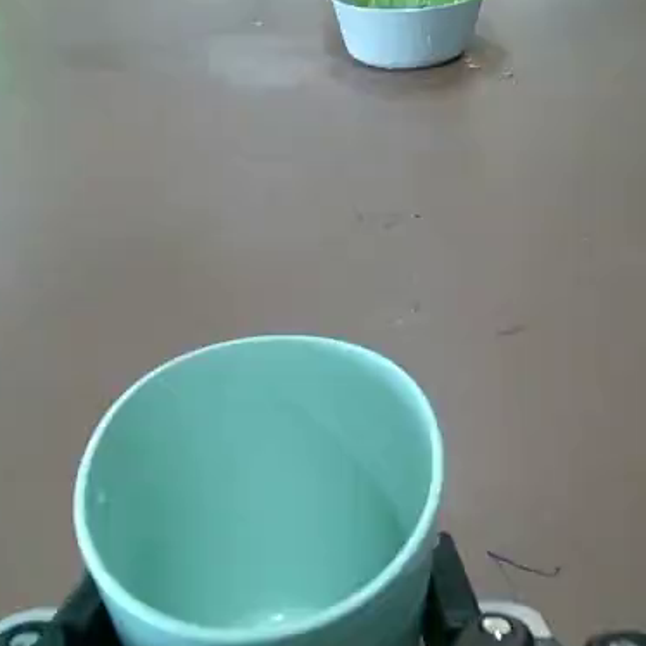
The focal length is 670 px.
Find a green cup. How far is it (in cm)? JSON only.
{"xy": [259, 487], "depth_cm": 15.2}
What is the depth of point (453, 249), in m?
0.320
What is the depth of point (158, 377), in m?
0.132
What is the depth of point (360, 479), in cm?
14.4
